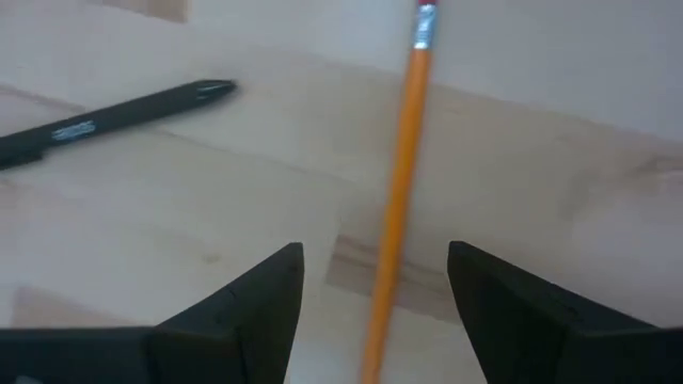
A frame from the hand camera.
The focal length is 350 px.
Rotate this picture by 180°. Which side is the orange pencil @ column 421, row 54 on relative to the black pen @ column 25, row 145, left or right? Return JSON. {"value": "left"}
Which side of the orange pencil @ column 421, row 54, left or right from the camera's view, is farther from the black pen @ column 25, row 145 for a hand to reach in? Return JSON. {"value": "right"}
